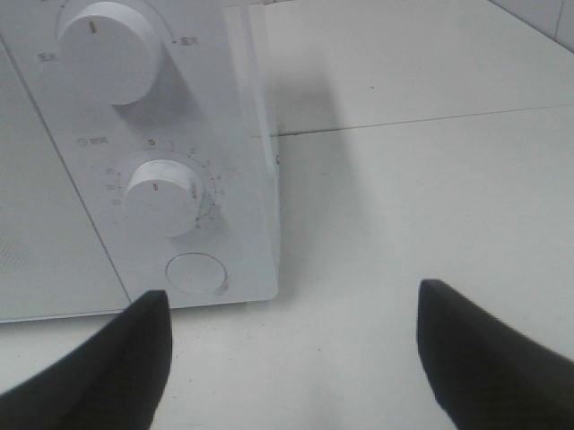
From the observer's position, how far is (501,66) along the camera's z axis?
611mm

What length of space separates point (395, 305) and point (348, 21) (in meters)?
0.66

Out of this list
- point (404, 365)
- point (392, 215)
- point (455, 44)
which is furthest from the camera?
point (455, 44)

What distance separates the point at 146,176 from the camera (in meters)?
0.21

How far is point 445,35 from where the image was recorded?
73.1 cm

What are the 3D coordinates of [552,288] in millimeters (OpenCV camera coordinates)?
(178, 61, 304)

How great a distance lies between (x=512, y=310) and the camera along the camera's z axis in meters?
0.29

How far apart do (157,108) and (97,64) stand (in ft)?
0.11

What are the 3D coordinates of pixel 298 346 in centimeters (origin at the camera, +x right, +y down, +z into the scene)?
(0.7, 9.2, 27.8)

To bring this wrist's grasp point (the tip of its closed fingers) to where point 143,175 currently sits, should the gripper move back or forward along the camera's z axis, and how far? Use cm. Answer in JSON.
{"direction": "forward", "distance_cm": 9.8}

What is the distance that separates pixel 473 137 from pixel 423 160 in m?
0.07

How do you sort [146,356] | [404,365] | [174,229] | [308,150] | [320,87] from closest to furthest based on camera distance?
[146,356] < [174,229] < [404,365] < [308,150] < [320,87]

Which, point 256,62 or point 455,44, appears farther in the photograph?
point 455,44

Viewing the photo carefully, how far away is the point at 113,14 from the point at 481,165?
14.10 inches

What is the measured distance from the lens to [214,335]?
28.8 cm

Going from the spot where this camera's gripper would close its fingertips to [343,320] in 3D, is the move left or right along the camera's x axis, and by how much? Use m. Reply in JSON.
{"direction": "right", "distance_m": 0.032}

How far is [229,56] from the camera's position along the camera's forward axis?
7.67 inches

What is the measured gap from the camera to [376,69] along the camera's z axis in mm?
630

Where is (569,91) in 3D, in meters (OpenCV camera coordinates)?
(0.337, -0.127, 0.540)

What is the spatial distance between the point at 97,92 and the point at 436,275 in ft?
0.81

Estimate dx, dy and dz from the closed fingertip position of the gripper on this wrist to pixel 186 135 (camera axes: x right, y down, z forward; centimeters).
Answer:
(-5.3, -6.9, 9.9)

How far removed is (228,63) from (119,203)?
96 mm

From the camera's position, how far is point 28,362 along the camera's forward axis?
280 millimetres

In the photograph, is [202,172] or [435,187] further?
[435,187]

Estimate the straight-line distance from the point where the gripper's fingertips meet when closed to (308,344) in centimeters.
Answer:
17.1

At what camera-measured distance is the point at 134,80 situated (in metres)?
0.18

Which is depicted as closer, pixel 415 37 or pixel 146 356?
pixel 146 356
